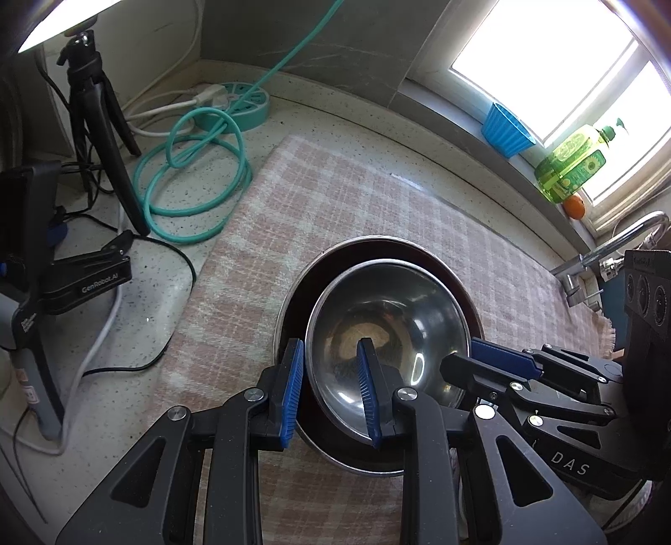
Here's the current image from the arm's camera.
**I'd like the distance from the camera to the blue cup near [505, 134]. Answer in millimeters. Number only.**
326

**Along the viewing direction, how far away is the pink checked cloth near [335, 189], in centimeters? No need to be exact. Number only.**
26

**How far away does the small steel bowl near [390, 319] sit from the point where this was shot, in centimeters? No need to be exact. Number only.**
17

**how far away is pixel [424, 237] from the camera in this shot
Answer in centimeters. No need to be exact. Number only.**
27

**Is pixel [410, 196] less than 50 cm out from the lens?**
yes

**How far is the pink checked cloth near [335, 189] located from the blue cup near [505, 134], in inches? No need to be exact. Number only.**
14

